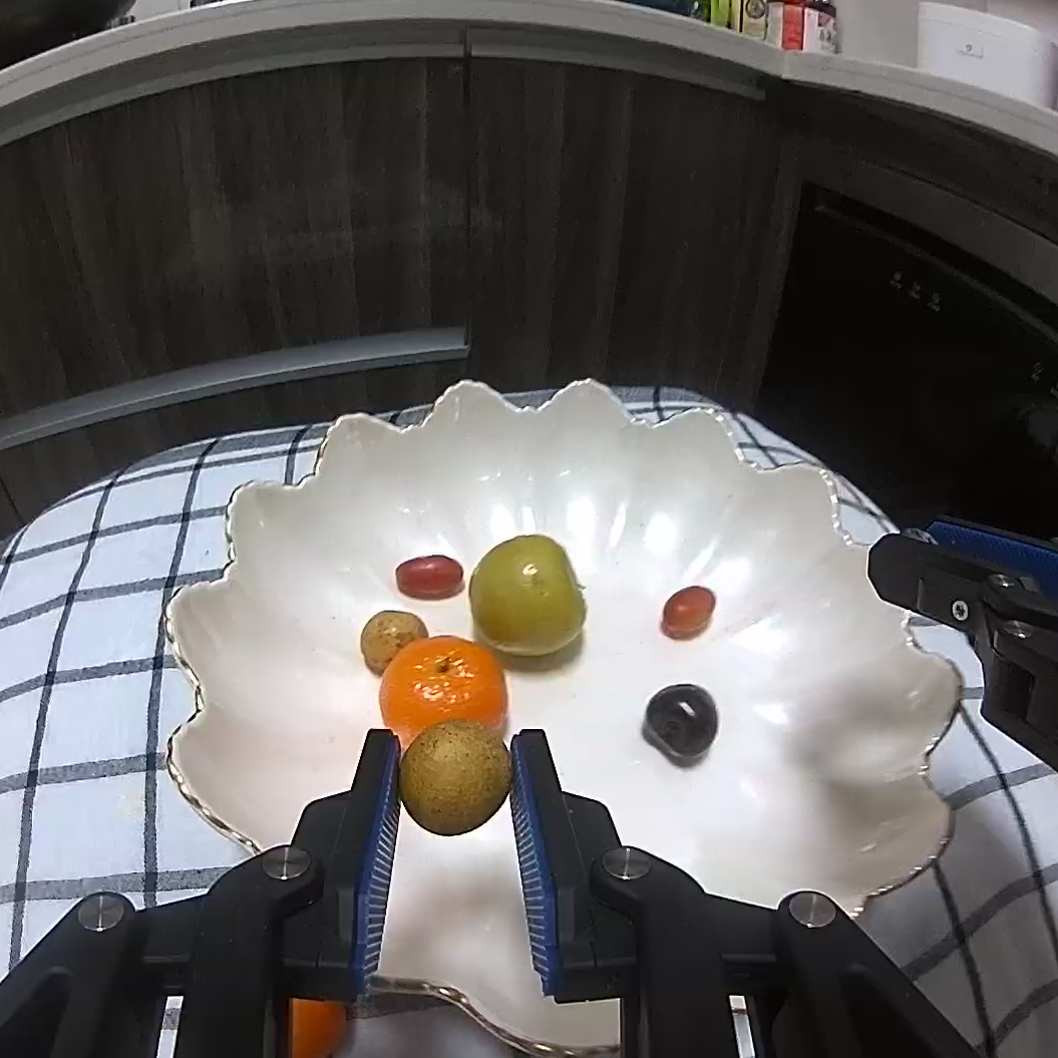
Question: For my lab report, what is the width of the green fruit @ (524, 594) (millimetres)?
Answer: 42 millimetres

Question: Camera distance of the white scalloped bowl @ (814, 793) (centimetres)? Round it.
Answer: 19 centimetres

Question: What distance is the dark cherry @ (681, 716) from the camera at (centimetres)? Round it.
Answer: 21 centimetres

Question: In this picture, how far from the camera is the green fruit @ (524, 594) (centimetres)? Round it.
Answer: 23 centimetres

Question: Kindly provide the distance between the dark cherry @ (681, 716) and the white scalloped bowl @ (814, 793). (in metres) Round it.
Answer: 0.06 metres

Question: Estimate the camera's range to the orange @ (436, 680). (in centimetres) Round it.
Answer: 21 centimetres

